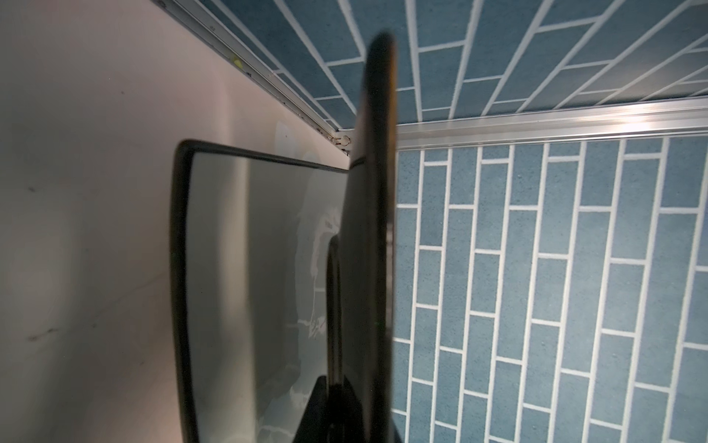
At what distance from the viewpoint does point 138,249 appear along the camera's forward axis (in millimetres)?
95

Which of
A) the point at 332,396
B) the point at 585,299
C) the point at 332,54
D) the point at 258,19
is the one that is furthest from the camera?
the point at 585,299

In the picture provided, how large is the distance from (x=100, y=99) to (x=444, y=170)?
38.8 cm

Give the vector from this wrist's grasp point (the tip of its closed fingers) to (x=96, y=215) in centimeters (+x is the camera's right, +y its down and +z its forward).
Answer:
(-8.2, -5.9, -1.1)

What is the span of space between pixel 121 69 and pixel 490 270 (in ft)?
1.403

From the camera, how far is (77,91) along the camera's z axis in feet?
0.255

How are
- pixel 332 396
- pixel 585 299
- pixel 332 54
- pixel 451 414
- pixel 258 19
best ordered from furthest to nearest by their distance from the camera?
pixel 451 414
pixel 585 299
pixel 332 54
pixel 258 19
pixel 332 396

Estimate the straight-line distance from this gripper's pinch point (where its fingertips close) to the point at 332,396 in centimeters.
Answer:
1.5

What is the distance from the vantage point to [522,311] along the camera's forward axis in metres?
0.366

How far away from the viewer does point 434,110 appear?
1.061ft

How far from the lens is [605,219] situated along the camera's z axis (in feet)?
1.077

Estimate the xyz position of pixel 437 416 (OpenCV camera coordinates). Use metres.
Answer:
(0.158, 0.274, 0.417)

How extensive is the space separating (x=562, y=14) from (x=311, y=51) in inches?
7.19

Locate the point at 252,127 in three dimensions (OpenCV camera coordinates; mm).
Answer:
(-56, -65, 150)

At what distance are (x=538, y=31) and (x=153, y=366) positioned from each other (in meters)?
0.306

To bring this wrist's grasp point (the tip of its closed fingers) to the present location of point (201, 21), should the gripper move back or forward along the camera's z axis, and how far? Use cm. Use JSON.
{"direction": "forward", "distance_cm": 8.0}

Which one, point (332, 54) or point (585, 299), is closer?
point (332, 54)

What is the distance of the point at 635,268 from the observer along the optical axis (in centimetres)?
32.2

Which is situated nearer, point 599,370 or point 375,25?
point 375,25

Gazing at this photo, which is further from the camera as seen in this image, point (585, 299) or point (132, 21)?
point (585, 299)

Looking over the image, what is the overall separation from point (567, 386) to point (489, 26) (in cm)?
43.9

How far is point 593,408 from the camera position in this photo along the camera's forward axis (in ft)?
1.139

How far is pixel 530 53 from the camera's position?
0.687ft

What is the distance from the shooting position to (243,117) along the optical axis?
14.2cm

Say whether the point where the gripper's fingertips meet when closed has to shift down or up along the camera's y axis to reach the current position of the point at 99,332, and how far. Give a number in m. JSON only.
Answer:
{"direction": "up", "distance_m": 0.022}

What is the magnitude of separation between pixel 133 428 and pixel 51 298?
0.056 m

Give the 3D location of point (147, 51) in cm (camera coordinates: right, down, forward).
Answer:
(-7.5, -6.8, 9.5)
